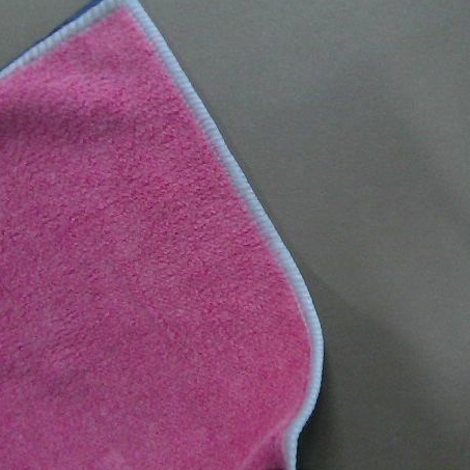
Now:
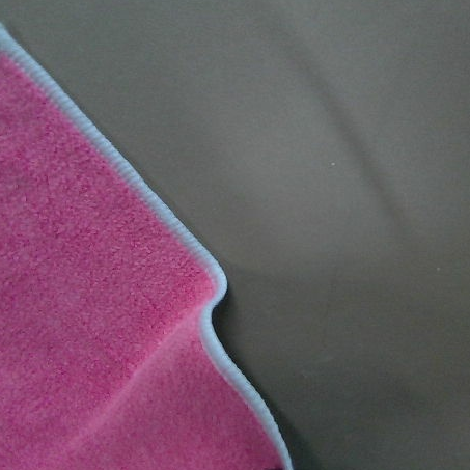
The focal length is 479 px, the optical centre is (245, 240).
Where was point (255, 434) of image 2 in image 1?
out of view
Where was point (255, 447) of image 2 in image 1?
out of view
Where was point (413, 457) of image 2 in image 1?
out of view
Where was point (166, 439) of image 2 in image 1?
out of view
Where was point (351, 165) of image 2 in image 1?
out of view
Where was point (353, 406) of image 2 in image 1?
out of view
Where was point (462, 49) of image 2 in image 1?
out of view
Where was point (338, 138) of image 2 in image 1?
out of view
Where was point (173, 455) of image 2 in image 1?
out of view
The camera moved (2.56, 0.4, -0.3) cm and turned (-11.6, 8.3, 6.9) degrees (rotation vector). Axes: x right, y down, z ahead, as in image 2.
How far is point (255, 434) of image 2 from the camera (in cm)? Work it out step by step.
In image 1: out of view, so can't triangulate
Estimated depth: about 19.3 cm
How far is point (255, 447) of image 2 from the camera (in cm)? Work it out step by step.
In image 1: out of view, so can't triangulate
Estimated depth: about 19.3 cm
